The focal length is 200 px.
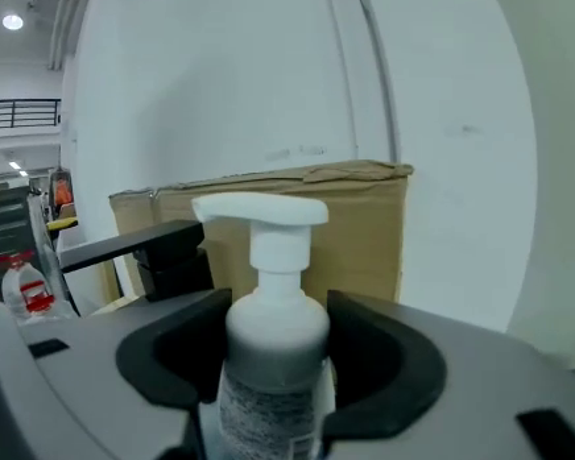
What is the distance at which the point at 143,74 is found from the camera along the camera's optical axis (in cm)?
27.7

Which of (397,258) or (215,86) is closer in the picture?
(397,258)

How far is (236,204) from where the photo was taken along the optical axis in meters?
0.07

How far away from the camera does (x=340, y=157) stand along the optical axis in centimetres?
14.4

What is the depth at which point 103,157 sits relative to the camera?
1.668ft

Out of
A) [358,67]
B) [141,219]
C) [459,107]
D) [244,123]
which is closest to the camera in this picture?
[459,107]

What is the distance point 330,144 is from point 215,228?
13.4 cm

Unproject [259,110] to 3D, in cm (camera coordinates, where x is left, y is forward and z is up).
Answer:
(2.8, 17.0, 11.6)

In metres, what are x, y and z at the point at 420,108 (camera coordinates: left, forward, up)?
(-0.078, 0.090, 0.068)

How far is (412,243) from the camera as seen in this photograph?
4.51 inches

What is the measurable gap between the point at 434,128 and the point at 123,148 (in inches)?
23.35

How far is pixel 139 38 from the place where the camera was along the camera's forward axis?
0.27m

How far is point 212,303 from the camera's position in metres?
0.08

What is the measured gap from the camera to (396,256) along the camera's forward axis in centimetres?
11.3

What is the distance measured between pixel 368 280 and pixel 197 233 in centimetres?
12.9

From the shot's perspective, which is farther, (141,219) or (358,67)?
(141,219)

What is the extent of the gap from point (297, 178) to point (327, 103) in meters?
0.07

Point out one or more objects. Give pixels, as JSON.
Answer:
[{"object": "pump bottle", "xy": [272, 390]}]
